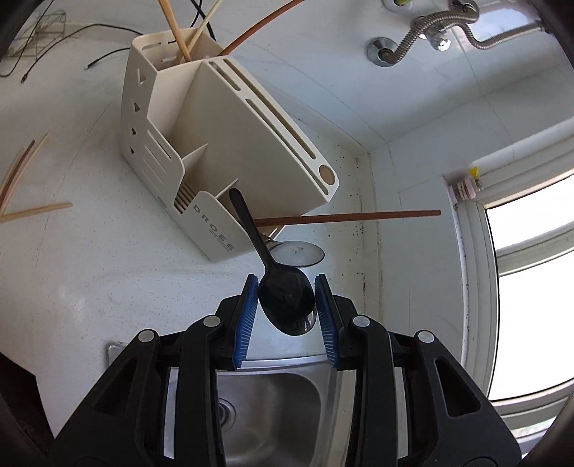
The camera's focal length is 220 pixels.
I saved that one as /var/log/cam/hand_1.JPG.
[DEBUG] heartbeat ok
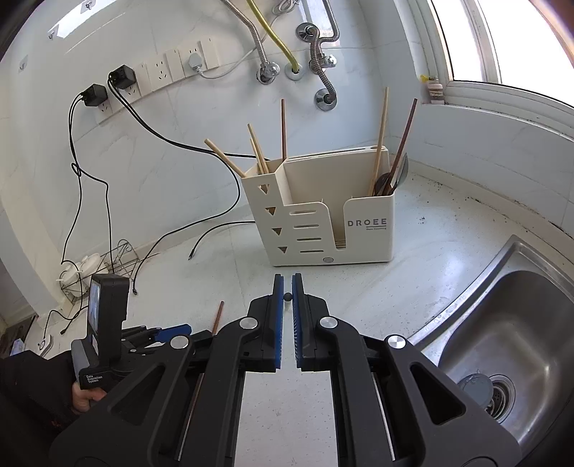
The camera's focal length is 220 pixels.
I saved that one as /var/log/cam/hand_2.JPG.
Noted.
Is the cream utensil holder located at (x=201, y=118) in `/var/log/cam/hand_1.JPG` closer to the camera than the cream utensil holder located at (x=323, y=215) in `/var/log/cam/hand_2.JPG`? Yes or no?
yes
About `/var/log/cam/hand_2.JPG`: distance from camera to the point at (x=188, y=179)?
20.2 in
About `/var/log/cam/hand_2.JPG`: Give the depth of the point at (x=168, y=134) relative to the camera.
17.6 in
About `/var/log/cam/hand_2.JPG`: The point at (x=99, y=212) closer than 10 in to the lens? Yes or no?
no
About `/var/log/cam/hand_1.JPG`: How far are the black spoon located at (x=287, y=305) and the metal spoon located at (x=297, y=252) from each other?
2.1 in
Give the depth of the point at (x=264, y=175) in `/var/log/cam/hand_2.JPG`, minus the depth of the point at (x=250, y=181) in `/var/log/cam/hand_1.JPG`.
3.9 in
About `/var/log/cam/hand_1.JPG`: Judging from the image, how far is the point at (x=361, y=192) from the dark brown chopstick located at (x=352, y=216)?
15.1 in
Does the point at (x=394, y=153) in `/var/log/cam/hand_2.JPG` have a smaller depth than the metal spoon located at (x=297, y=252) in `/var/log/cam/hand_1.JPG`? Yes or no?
no
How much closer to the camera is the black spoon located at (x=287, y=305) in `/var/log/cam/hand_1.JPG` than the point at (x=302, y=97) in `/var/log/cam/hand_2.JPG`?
15.4 in
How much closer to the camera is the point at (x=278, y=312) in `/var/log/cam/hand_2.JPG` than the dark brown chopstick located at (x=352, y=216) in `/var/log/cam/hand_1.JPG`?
3.4 in
